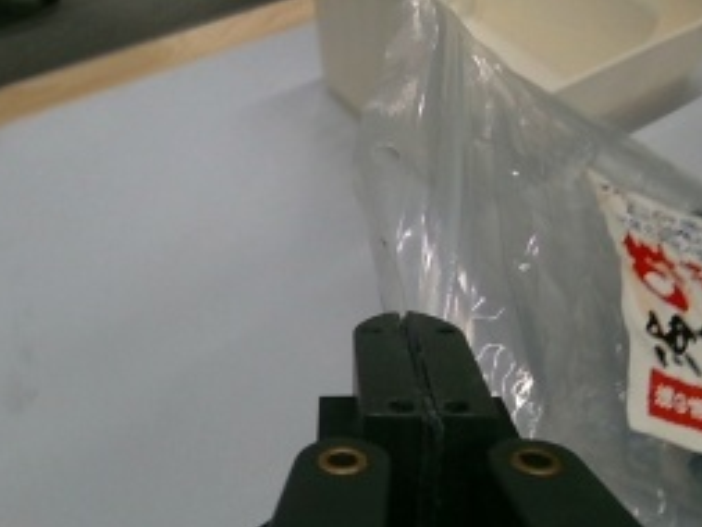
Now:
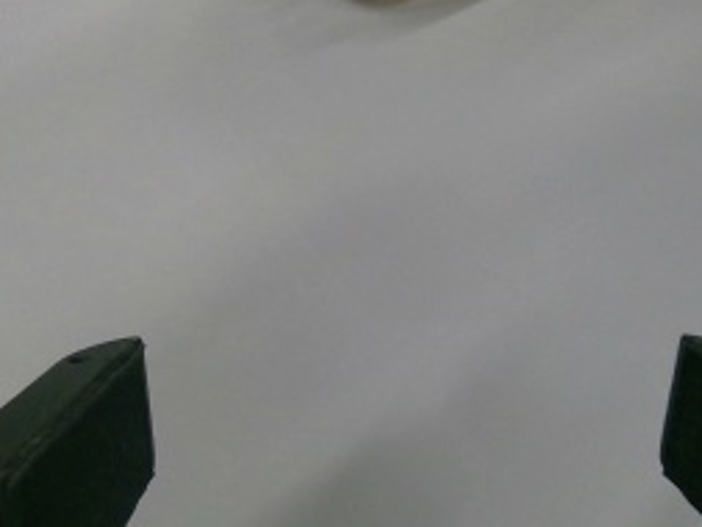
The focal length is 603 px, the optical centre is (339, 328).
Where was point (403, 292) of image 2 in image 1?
hidden
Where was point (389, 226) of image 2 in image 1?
hidden
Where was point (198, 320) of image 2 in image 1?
hidden
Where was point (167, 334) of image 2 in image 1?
hidden
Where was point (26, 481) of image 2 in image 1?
on the gripper
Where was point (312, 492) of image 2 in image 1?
out of view
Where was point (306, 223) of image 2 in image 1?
hidden
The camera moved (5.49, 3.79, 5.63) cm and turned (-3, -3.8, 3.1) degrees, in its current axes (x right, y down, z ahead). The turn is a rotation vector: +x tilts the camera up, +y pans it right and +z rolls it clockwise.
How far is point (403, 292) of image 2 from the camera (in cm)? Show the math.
Same point in image 1: hidden, so can't triangulate
Depth ≈ 17.0 cm
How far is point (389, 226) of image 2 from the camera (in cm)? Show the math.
Same point in image 1: hidden, so can't triangulate
Depth ≈ 18.4 cm
